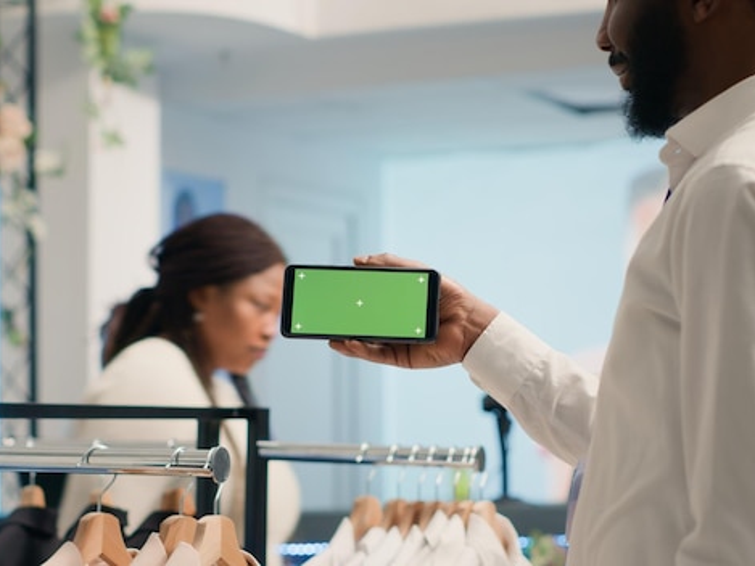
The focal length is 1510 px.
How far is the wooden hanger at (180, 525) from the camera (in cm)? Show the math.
Endpoints: (170, 490), (170, 555)
True size ≈ 6.8 cm
Size in pixels = 555 − 490 = 65 px
Distance = focal length × true size ÷ size in pixels = 1510 × 6.8 ÷ 65 = 158.0 cm
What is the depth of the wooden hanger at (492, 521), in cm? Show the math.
Endpoints: (472, 504), (509, 544)
True size ≈ 7.1 cm
Size in pixels = √((509 − 472)² + (544 − 504)²) = 54 px
Distance = focal length × true size ÷ size in pixels = 1510 × 7.1 ÷ 54 = 198.5 cm
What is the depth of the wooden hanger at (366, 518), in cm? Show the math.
Endpoints: (359, 497), (358, 541)
True size ≈ 5.8 cm
Size in pixels = √((359 − 358)² + (541 − 497)²) = 44 px
Distance = focal length × true size ÷ size in pixels = 1510 × 5.8 ÷ 44 = 199.0 cm
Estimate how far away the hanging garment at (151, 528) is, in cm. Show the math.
Endpoints: (128, 547), (167, 511)
True size ≈ 6.8 cm
Size in pixels = √((167 − 128)² + (547 − 511)²) = 53 px
Distance = focal length × true size ÷ size in pixels = 1510 × 6.8 ÷ 53 = 193.7 cm
